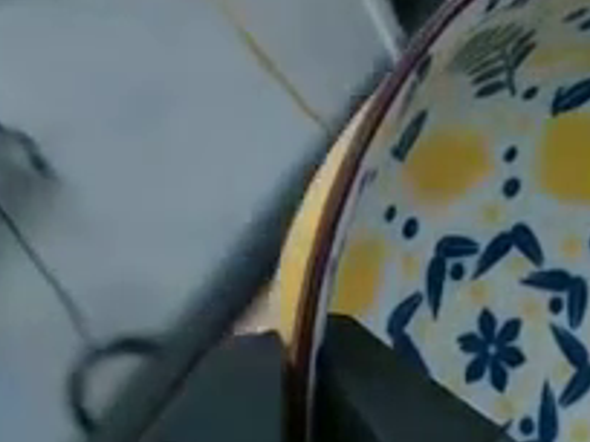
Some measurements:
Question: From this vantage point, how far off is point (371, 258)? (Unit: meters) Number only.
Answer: 0.139

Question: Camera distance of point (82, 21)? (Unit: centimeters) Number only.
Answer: 378.6

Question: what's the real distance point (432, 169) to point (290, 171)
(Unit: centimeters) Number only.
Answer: 212.0

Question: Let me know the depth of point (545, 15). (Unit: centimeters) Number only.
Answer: 14.1

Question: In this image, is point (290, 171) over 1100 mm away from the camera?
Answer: Yes.

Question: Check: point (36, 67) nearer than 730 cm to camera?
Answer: Yes.

